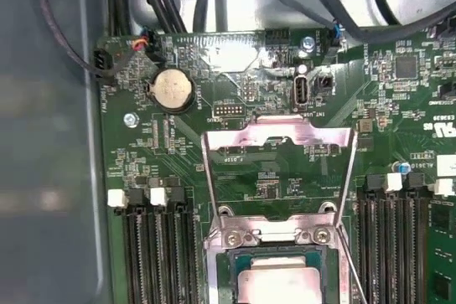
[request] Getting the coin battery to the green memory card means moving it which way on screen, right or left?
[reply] right
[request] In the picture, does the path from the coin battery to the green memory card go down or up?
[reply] down
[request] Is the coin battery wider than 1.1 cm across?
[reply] Yes.
